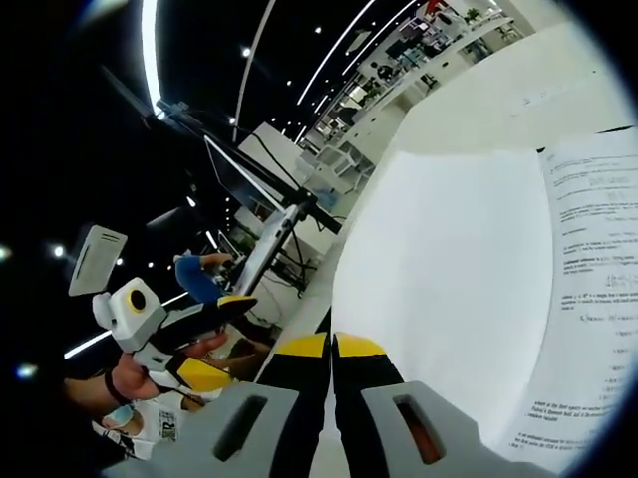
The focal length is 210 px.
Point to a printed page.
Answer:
(599, 248)

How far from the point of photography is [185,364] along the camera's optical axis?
4.84 inches

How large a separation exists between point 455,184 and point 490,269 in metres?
0.153

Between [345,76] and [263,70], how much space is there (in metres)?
2.603

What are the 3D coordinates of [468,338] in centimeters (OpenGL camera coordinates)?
(10.1, -6.8, -11.6)

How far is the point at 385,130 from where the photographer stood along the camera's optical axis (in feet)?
7.125

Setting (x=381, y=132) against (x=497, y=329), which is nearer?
(x=497, y=329)

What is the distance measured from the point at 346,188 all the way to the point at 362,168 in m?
0.541

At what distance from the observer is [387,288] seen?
24.3 cm

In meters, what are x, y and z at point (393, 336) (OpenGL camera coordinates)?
(0.064, -0.090, -0.185)

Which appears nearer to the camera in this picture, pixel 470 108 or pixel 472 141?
pixel 472 141

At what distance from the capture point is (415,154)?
42.0cm

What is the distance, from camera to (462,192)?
8.58 inches

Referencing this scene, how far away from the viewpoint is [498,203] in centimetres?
15.5

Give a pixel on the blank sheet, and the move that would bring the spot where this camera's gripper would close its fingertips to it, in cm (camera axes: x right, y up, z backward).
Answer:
[448, 269], offset (11.2, 3.7, -5.2)

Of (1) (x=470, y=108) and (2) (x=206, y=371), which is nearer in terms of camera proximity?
(2) (x=206, y=371)

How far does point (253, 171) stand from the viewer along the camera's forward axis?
526 mm

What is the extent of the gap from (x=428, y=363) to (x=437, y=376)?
0.016 metres

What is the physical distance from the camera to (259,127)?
4.280 metres
